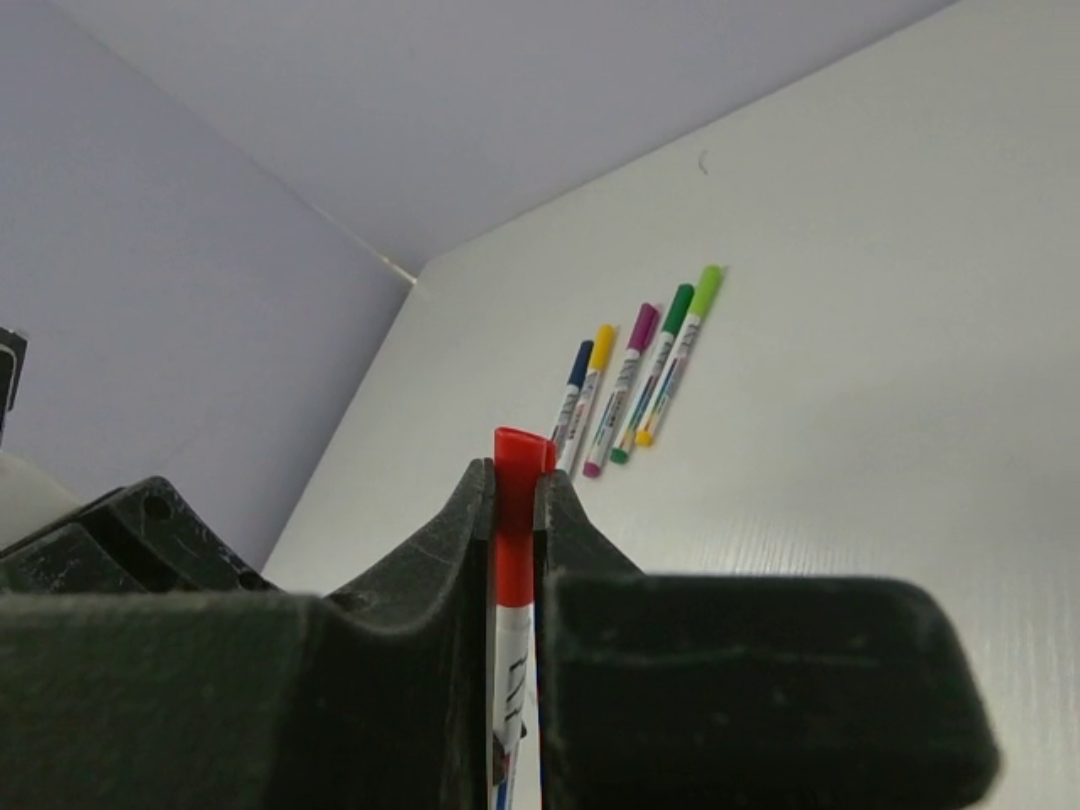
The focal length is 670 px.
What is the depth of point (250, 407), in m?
0.810
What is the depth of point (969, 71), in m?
0.406
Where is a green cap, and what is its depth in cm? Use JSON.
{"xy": [711, 279], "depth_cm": 46.2}
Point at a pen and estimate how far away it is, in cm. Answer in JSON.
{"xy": [647, 316], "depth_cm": 48.6}
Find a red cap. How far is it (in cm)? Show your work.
Location: (523, 454)
Opposite edges: (524, 432), (524, 604)
Size in pixels = 604 - 432 = 172 px
Physical size ≈ 4.0 cm
Distance = focal length · physical size / size in pixels = 670 · 4.0 / 172 = 15.6 cm
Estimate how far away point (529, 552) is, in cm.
14.8
